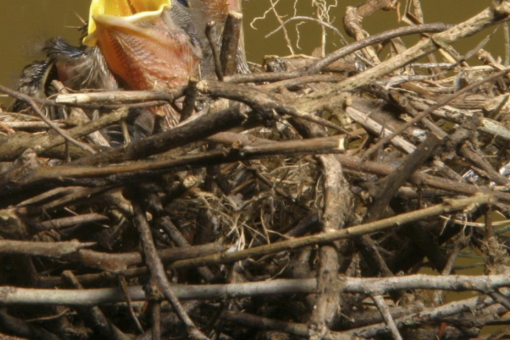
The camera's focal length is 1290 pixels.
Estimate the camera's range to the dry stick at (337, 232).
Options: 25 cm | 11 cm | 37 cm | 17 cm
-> 25 cm
